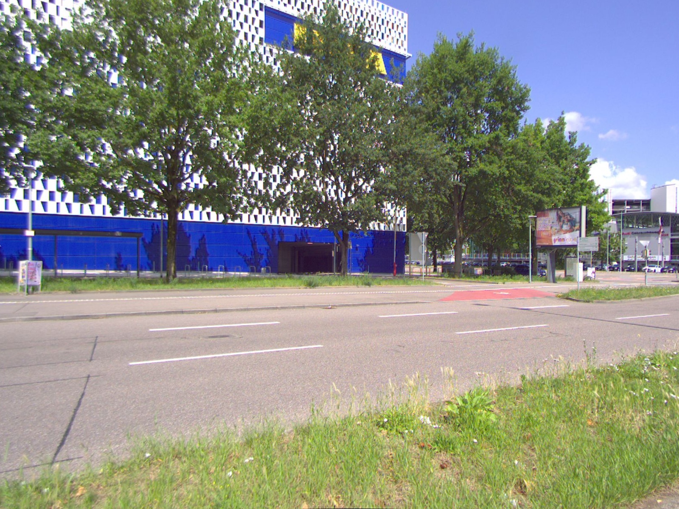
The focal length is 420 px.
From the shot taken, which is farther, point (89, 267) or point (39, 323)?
point (89, 267)

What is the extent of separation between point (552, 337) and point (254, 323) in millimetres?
6410

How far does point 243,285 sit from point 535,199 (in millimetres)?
25523

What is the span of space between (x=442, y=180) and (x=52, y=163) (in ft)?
72.6

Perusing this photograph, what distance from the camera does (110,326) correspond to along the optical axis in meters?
9.43

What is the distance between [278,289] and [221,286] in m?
2.77

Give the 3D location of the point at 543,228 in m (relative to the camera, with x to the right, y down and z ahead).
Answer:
(15.36, -1.86, 30.89)

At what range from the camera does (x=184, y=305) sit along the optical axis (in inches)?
522

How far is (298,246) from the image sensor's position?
162 feet

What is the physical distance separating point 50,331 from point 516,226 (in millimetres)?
37060

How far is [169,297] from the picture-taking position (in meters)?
15.1

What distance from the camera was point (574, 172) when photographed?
39441 mm

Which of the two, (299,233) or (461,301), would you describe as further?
(299,233)

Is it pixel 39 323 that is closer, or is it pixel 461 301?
pixel 39 323

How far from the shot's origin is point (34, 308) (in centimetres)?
1202

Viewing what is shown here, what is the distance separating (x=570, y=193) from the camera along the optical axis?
3702 centimetres

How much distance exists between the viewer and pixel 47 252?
30.8 m

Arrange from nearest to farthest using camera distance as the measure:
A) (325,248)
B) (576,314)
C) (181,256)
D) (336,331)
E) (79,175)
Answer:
1. (336,331)
2. (576,314)
3. (79,175)
4. (181,256)
5. (325,248)

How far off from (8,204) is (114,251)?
23.2 feet

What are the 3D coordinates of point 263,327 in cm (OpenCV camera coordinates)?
(-165, 153, 914)

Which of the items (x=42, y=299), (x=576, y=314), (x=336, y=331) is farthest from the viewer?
(x=42, y=299)

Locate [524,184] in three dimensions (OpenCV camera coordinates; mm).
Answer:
(14533, -5310, 32418)

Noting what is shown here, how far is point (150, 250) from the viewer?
34.3m
